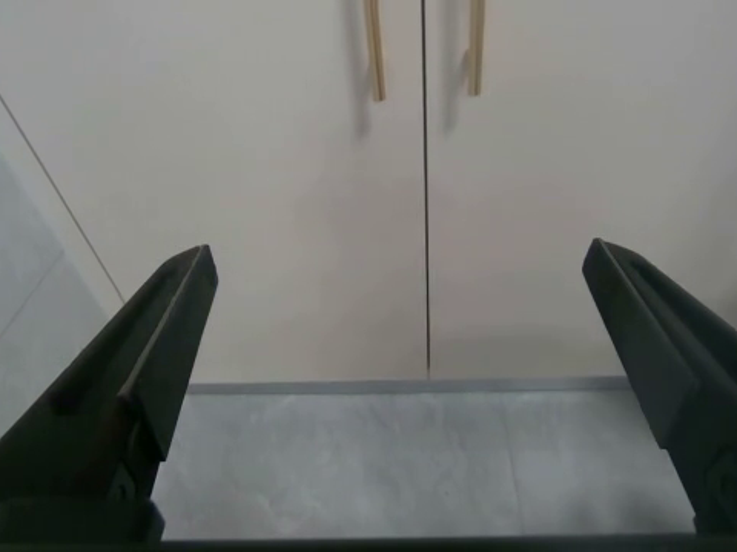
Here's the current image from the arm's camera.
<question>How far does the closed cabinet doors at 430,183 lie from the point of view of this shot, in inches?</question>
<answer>approximately 19.7 inches</answer>
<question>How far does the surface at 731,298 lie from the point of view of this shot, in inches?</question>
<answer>approximately 24.0 inches</answer>
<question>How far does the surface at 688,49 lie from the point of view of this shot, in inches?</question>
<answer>approximately 16.0 inches</answer>
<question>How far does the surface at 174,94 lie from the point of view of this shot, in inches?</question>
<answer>approximately 17.4 inches</answer>
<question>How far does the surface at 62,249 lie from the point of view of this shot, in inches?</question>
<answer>approximately 22.8 inches</answer>
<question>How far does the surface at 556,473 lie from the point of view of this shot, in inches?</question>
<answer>approximately 29.1 inches</answer>
